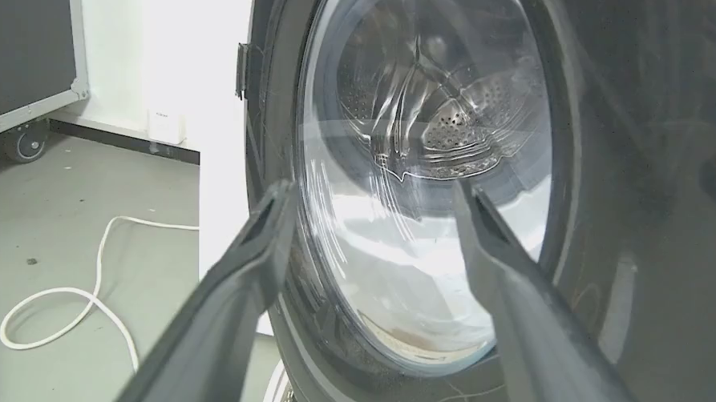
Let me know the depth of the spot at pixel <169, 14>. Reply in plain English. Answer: The z-distance from the camera to the spot at pixel <169, 14> is 38.7 inches.
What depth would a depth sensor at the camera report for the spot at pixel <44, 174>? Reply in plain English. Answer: The spot at pixel <44, 174> has a depth from the camera of 40.9 inches.
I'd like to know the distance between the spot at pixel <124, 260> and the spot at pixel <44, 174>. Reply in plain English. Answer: In the real scene, the spot at pixel <124, 260> and the spot at pixel <44, 174> are separated by 17.4 inches, point to point.
